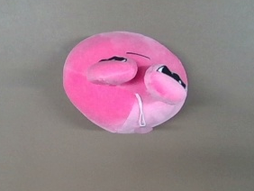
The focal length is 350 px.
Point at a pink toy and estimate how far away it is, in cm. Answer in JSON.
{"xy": [123, 81], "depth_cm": 42.3}
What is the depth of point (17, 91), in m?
0.598
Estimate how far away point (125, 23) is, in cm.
56.7
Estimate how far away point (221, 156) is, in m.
0.604
